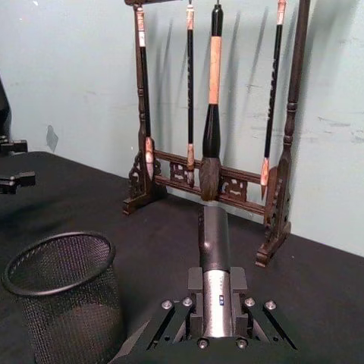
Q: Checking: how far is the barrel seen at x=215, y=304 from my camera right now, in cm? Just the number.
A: 14.2
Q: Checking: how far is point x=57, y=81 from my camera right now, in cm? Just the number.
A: 75.4
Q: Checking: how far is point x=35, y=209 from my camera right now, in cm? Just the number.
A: 55.5
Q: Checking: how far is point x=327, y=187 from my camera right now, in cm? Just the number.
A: 40.1
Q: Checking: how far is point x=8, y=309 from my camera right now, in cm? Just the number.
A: 33.5
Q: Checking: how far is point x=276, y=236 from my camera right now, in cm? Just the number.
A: 40.5
